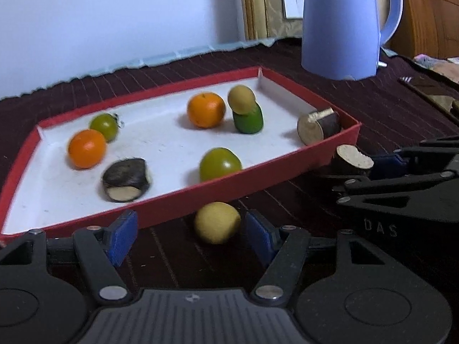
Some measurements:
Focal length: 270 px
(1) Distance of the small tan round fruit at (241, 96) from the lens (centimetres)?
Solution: Approximately 25 centimetres.
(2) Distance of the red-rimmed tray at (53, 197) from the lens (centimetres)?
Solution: Approximately 23 centimetres.
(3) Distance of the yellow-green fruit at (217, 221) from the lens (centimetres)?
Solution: Approximately 16 centimetres.
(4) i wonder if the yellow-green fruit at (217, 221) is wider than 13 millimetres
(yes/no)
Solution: Yes.
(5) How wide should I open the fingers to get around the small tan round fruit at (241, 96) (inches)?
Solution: 1 inch, roughly.
